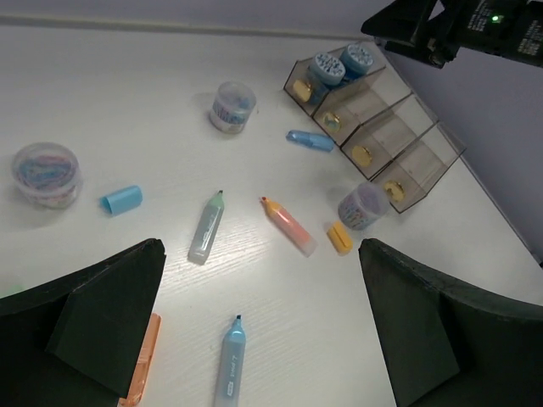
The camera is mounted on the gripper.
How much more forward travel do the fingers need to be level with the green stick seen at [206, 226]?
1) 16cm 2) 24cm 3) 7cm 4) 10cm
1)
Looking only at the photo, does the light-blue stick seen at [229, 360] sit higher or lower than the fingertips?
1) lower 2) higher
1)
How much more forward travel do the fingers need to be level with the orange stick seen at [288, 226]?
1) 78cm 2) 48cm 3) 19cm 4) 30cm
3)
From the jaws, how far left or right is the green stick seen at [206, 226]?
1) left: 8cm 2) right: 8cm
1)
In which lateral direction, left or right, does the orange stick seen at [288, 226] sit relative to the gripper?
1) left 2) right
2)
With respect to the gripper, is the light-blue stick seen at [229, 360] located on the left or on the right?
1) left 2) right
1)
